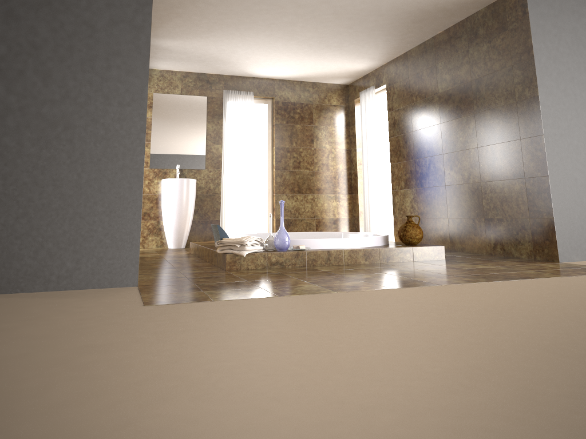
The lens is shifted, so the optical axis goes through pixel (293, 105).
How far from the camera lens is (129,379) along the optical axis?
4.23ft

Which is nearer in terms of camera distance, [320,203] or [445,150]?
[445,150]

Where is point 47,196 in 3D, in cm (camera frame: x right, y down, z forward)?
(-146, 54, 295)

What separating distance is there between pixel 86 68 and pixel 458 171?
155 inches

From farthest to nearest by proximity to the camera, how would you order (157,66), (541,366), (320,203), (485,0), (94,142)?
(320,203), (157,66), (485,0), (94,142), (541,366)

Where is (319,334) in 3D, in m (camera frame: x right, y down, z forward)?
(0.09, 0.81, 1.75)

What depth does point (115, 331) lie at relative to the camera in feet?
6.01

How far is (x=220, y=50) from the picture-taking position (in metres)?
6.38

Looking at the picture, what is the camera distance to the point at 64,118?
307 cm

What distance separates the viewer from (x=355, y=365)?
1386mm

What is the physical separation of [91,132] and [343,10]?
299cm

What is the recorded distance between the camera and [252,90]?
7580mm

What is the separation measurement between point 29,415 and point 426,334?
1.23 meters

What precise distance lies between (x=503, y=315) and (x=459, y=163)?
11.4ft

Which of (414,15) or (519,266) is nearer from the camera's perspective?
(519,266)

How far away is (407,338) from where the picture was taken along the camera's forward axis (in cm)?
168

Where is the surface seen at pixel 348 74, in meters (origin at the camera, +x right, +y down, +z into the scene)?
(0.84, -0.48, 7.56)

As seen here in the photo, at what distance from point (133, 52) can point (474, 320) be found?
2.54 metres

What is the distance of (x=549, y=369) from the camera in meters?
1.33

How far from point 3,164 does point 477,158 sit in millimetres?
4230

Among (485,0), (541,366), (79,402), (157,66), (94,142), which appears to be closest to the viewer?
(79,402)

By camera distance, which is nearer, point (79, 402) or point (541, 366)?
point (79, 402)

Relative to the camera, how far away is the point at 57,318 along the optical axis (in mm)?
2096
